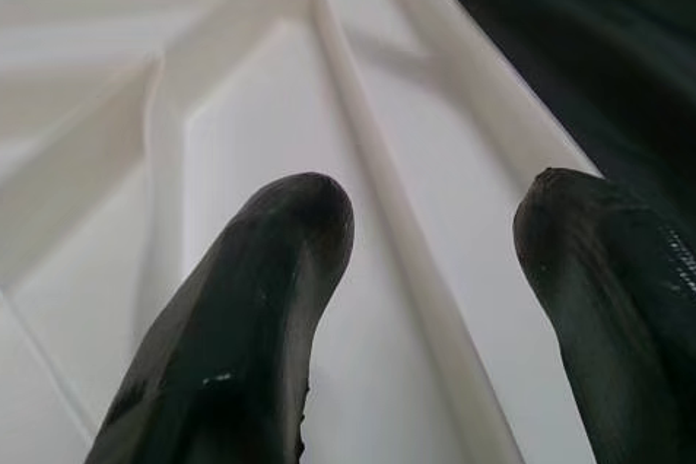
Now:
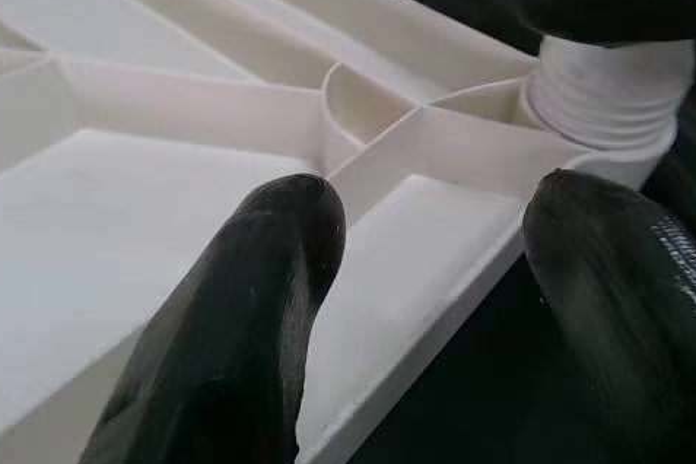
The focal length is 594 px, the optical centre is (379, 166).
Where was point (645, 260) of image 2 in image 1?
on the gripper
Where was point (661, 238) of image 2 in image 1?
on the gripper
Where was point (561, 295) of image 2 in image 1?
on the gripper
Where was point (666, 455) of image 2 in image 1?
on the gripper
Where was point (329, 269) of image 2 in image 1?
on the gripper
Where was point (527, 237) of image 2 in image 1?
on the gripper
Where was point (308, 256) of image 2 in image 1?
on the gripper
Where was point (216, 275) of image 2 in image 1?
on the gripper
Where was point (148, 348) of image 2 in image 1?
on the gripper
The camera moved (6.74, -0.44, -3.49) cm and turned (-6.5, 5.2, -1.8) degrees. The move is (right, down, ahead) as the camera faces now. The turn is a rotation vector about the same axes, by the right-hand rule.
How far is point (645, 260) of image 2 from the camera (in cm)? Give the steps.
Same point in image 1: it moves with the camera, so can't triangulate
Estimated depth ≈ 6.7 cm
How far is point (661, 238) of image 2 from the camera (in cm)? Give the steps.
Same point in image 1: it moves with the camera, so can't triangulate
Estimated depth ≈ 6.9 cm
